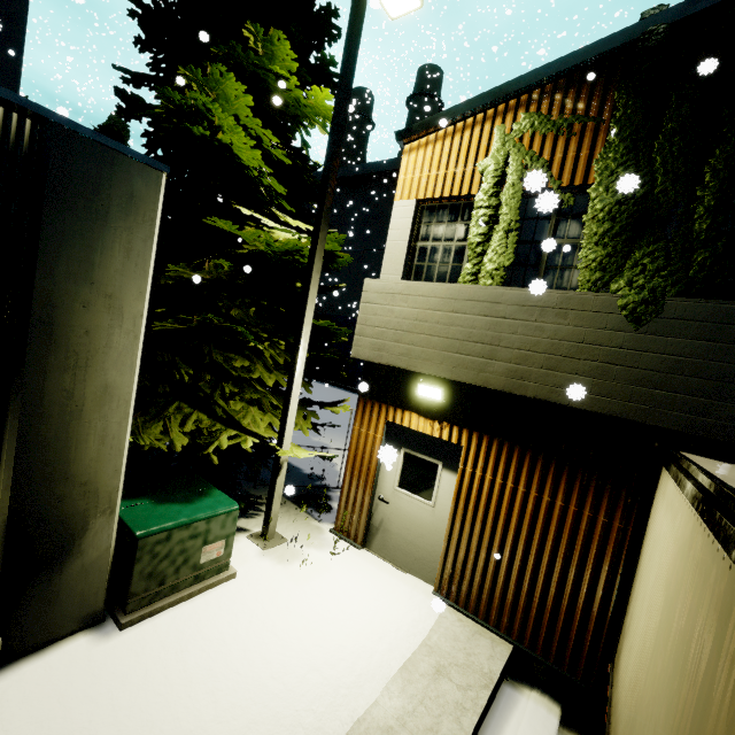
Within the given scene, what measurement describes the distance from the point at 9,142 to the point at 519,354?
5843 mm

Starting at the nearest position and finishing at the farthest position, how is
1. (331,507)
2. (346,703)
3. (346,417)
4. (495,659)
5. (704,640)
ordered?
(704,640) → (346,703) → (495,659) → (331,507) → (346,417)

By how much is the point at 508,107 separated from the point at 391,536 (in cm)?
738

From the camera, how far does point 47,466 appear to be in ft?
11.6

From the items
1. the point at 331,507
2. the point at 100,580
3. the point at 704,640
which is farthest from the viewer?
the point at 331,507

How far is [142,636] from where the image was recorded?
4148 millimetres

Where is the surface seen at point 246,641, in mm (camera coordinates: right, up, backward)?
(-1426, -3223, -4324)

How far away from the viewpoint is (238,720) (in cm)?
344

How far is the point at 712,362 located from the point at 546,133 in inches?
148

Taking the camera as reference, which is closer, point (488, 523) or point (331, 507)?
point (488, 523)

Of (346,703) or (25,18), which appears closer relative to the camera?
(346,703)

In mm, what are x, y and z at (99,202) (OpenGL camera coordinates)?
(-2534, 1557, -3473)

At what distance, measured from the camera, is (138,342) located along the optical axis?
397 cm

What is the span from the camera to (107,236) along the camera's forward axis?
141 inches

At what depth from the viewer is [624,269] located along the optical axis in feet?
15.1

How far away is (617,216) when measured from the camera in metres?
4.62

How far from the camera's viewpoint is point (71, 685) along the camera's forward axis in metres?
3.51

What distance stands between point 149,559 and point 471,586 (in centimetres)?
451

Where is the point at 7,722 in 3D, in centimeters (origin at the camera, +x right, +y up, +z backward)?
(-305, -301, -311)

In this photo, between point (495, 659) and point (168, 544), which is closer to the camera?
point (168, 544)

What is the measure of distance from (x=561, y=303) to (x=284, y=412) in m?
4.52

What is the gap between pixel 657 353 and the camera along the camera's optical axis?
4.31 metres

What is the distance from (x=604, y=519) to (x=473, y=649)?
8.18ft
